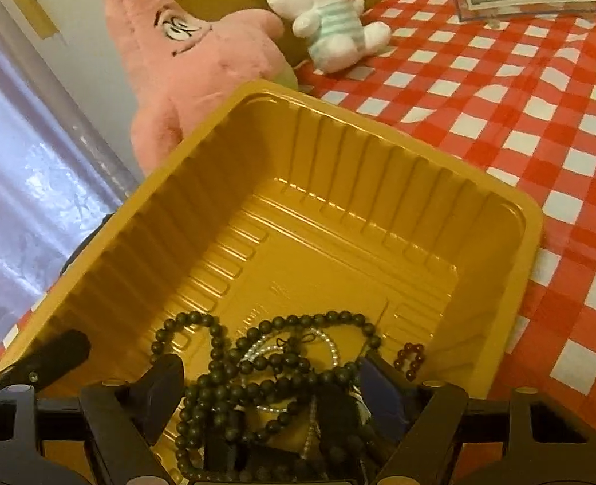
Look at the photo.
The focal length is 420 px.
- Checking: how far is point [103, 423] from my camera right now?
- 0.070 metres
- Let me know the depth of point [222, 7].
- 0.450 metres
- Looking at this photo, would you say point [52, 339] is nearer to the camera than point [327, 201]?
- Yes
